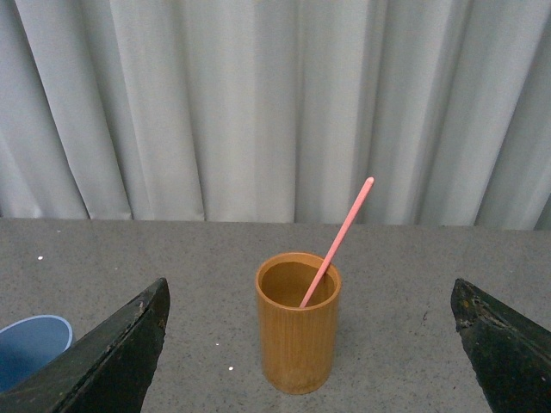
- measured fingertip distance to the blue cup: 31.0 centimetres
